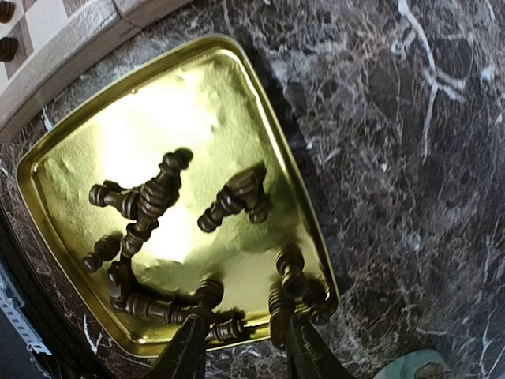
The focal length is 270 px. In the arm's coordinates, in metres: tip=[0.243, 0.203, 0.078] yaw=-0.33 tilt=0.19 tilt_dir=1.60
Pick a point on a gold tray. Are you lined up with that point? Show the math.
Gold tray: pixel (197, 98)
Going straight down, the gripper lands at: (254, 251)
Error right in the image ≈ -0.029 m
Error up in the image ≈ 0.086 m
Image right, in the arm's axes = (cos(yaw), sin(yaw)) = (cos(-0.33), sin(-0.33)) = (0.946, -0.324)
Image up, in the arm's axes = (-sin(yaw), cos(yaw)) = (0.324, 0.946)
Move = error right × image right + error up × image up = -0.029 × (0.946, -0.324) + 0.086 × (0.324, 0.946) = (0.000, 0.091) m
New position = tip + move = (0.243, 0.203) + (0.000, 0.091) = (0.243, 0.294) m
Distance to move = √(0.000² + 0.091²) = 0.091 m
Lined up (within 0.02 m)? 0.091 ≥ 0.02, so no
